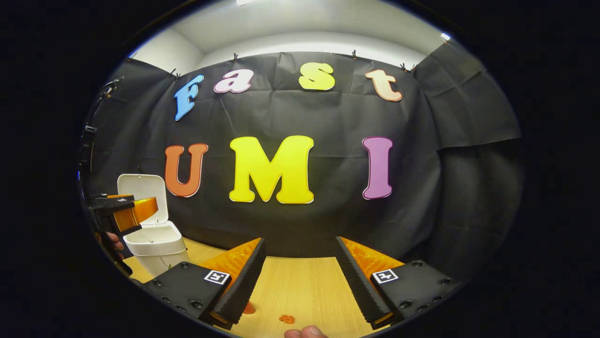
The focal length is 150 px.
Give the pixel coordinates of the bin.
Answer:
(156, 244)

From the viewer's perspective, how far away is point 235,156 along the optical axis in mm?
613

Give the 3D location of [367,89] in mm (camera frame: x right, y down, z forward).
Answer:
(367, -540, 657)

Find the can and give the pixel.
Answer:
(248, 309)

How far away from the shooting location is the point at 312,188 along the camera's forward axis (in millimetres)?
620

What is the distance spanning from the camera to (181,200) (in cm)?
58.4

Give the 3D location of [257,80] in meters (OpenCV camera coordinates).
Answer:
(-0.236, -0.563, 0.623)

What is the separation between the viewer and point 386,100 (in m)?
0.647

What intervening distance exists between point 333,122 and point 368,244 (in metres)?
0.709

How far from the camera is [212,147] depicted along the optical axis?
61.0cm

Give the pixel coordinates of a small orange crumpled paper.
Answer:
(287, 319)

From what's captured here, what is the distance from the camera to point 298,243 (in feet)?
2.108

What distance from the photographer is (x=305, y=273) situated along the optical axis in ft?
1.763

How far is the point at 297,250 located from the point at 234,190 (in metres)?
0.446

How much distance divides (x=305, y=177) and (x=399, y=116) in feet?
2.114

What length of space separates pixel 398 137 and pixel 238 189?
2.699ft

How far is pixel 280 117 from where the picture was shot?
622 millimetres
